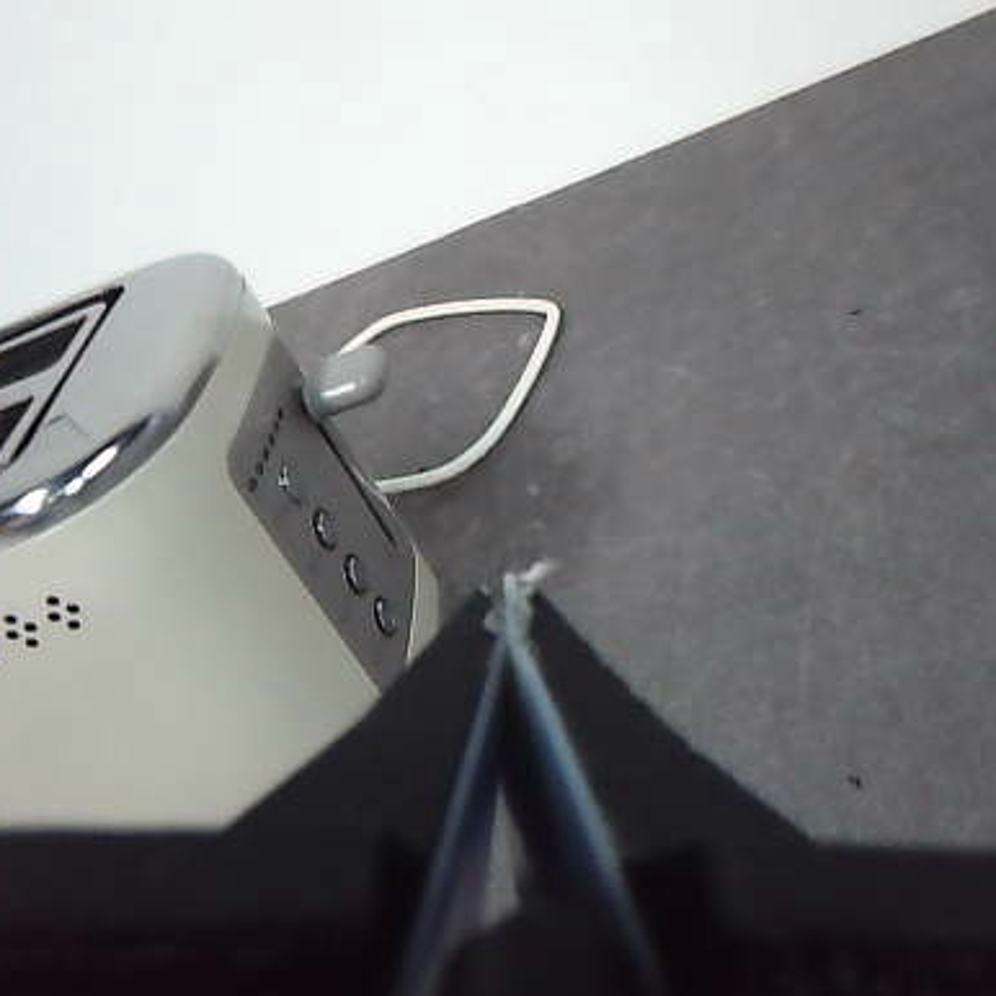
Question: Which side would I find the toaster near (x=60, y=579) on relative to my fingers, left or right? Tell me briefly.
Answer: The answer is left.

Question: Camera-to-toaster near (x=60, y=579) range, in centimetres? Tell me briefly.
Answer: It's roughly 31.0 centimetres from the lens.

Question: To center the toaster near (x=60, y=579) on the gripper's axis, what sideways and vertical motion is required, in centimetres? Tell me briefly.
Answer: Go 12.3 centimetres to the left and 8.7 centimetres down.

